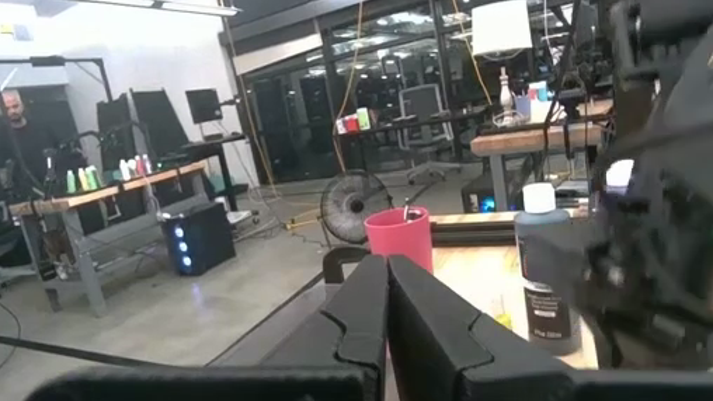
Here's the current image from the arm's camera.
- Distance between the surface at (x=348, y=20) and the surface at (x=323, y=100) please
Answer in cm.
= 90.6
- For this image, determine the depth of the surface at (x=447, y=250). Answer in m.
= 0.767
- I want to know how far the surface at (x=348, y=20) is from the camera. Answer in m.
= 4.876
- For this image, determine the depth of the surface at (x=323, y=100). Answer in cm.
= 514.4
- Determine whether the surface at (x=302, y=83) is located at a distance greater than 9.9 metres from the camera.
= No
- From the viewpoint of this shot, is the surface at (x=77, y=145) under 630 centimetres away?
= Yes
